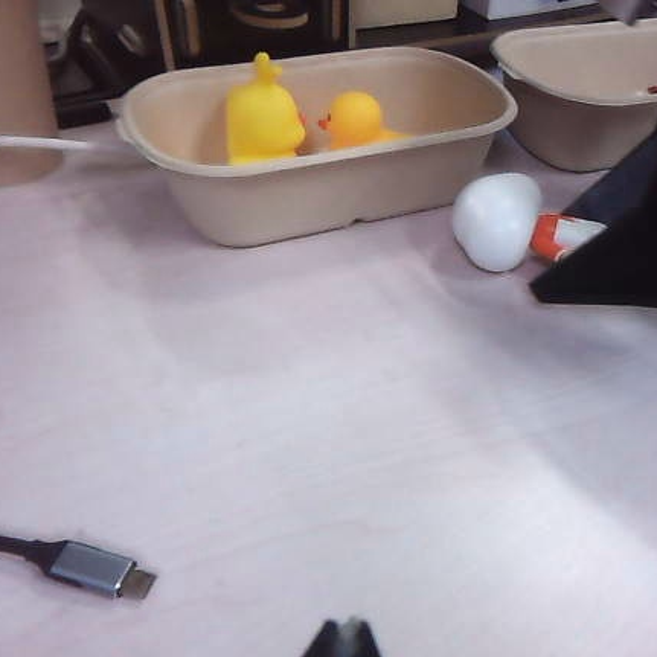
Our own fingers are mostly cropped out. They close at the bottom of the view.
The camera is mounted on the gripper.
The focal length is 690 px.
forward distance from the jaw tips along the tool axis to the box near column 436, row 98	0.351 m.
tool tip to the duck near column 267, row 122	0.296 m.
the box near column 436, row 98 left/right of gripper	Right.
